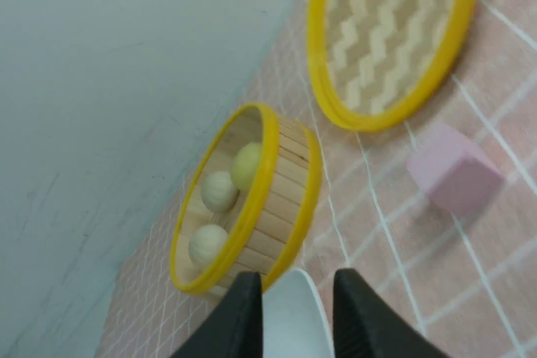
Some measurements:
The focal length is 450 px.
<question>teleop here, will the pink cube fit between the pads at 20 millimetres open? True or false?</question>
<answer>False</answer>
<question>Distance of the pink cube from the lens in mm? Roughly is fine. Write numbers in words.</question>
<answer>Two hundred fifty-five millimetres</answer>
